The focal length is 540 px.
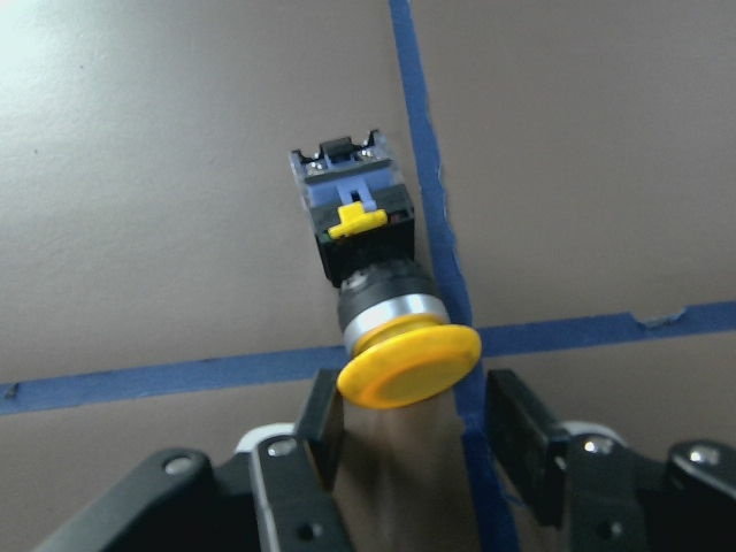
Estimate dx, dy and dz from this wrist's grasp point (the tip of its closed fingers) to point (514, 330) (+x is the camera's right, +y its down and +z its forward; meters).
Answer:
(0.031, -0.021, 0.006)

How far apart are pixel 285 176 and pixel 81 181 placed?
8.0cm

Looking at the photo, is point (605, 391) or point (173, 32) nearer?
point (605, 391)

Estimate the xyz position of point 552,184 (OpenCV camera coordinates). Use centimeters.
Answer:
(6.3, -3.2, 19.3)

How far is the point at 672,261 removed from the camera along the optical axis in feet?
0.573

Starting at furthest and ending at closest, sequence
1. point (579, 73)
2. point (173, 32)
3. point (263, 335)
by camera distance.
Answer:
point (173, 32) → point (579, 73) → point (263, 335)

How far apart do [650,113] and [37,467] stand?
24.1 centimetres

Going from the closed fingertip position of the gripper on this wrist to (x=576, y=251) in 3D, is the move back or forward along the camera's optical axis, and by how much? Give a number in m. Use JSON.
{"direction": "forward", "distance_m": 0.019}

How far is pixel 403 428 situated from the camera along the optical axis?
5.99 inches

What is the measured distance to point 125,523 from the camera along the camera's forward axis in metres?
0.090

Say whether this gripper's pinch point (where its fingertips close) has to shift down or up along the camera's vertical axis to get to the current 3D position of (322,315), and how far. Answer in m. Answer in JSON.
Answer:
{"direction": "up", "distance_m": 0.025}

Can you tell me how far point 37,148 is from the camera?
0.217 m

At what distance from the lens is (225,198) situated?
0.650ft

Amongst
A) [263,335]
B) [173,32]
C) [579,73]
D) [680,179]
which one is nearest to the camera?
[263,335]

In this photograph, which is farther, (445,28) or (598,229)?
(445,28)

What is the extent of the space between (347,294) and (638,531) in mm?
83

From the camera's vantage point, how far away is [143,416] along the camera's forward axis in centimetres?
15.8

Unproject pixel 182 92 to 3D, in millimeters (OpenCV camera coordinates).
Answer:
(-83, -77, 229)

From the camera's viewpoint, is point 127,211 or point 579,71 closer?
point 127,211

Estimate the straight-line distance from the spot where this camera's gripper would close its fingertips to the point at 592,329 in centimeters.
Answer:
5.9

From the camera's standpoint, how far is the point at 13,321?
0.177 m

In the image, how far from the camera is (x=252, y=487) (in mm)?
101

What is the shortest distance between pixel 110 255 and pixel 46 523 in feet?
0.282

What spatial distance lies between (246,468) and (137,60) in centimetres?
20.7

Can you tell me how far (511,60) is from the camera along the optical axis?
0.227 meters

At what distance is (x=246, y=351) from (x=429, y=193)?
0.084 m

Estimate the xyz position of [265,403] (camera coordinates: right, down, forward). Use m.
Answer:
(-0.033, 0.038, 0.158)
